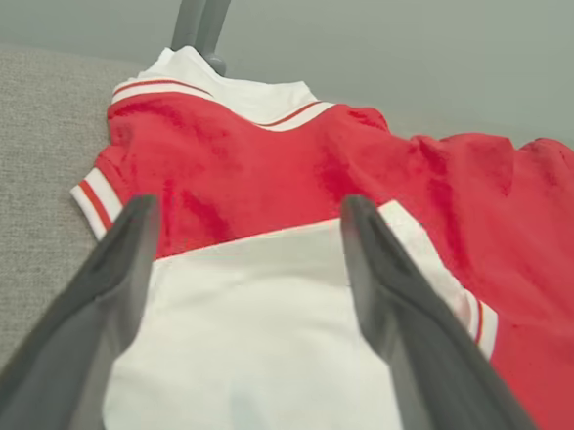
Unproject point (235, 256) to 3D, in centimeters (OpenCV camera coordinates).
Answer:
(-2.1, 1.6, 19.0)

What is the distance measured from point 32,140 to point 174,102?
71mm

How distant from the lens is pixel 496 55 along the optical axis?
0.850 m

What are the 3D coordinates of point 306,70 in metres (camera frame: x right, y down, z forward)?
(0.031, -0.226, 0.743)

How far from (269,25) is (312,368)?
593 millimetres

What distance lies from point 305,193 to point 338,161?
0.108ft

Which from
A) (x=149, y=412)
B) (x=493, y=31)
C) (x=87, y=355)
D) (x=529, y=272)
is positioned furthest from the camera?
(x=493, y=31)

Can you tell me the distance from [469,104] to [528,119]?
0.166m

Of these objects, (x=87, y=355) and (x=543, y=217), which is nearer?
(x=87, y=355)

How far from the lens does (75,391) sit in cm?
6.6

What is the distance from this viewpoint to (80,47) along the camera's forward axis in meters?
0.579

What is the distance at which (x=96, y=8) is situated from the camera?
55.2 cm

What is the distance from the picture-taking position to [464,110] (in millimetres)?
923

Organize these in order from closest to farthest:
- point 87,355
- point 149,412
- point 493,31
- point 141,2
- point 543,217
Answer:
point 87,355 → point 149,412 → point 543,217 → point 141,2 → point 493,31

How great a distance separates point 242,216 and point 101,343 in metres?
0.132

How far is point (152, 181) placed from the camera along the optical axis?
0.204 metres

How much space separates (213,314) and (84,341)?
104 millimetres

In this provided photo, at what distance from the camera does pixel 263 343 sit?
171 mm

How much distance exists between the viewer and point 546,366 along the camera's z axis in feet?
0.705

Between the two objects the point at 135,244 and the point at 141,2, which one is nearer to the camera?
the point at 135,244

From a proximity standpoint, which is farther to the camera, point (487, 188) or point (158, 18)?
point (158, 18)

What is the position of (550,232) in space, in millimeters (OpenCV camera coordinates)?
(162, 10, 314)

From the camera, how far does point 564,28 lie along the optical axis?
2.810 feet
